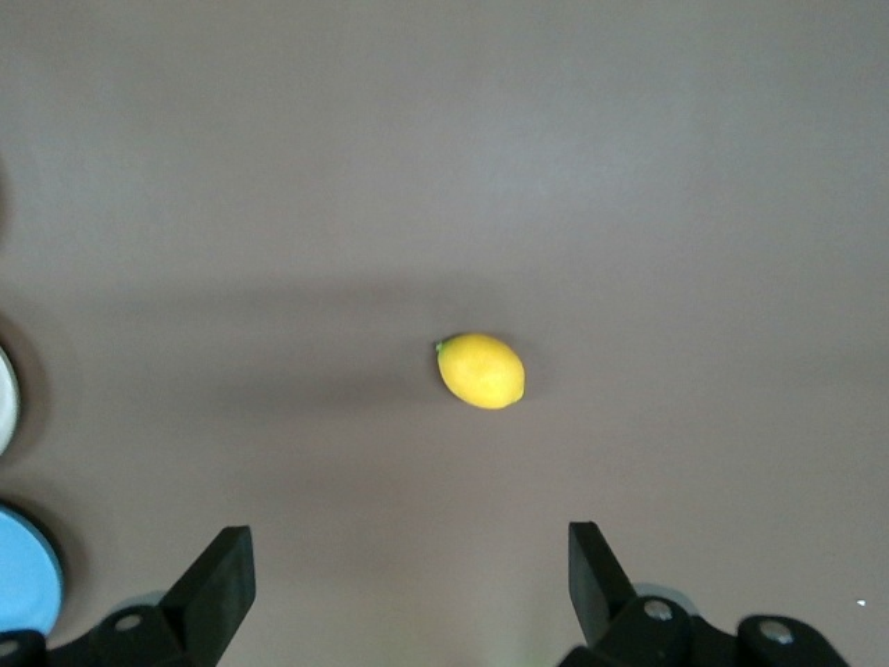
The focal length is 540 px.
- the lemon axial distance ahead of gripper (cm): 33.8
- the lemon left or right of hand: right
